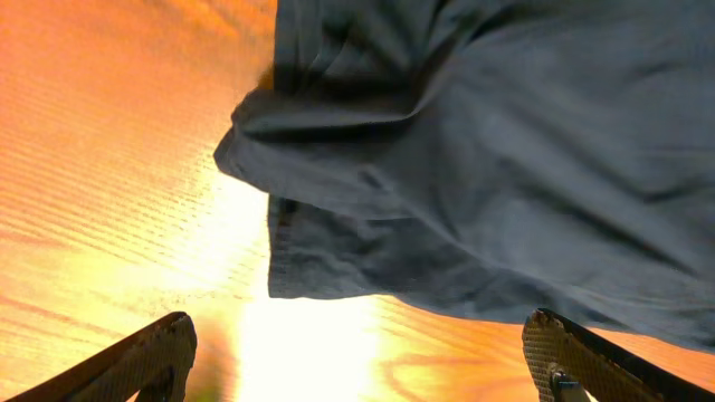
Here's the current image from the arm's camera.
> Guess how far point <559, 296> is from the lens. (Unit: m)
Maybe 0.302 m.
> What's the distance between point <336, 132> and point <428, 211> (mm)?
I'd say 89 mm.
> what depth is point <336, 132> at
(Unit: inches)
Approximately 9.3 in.
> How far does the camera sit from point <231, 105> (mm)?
Roughly 236 mm from the viewpoint.
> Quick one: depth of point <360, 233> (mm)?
The camera is 273 mm from point <360, 233>.
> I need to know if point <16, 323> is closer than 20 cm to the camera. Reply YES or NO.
NO
